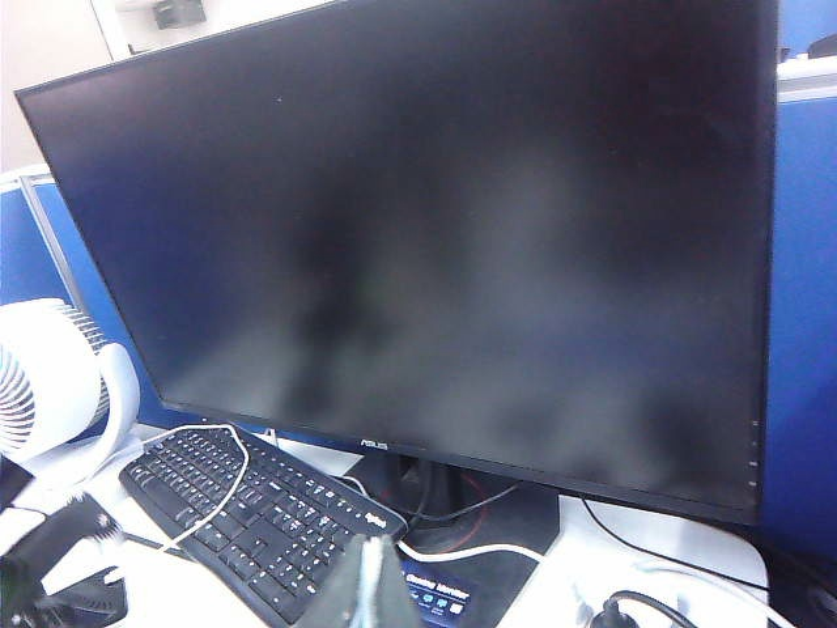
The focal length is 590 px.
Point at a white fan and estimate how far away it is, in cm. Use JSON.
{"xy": [66, 376], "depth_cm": 58.9}
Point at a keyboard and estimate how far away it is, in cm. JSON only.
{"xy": [275, 543], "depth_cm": 52.0}
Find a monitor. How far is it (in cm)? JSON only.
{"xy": [461, 232], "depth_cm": 34.9}
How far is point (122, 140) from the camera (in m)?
0.435
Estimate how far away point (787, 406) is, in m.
0.444
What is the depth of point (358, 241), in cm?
38.6
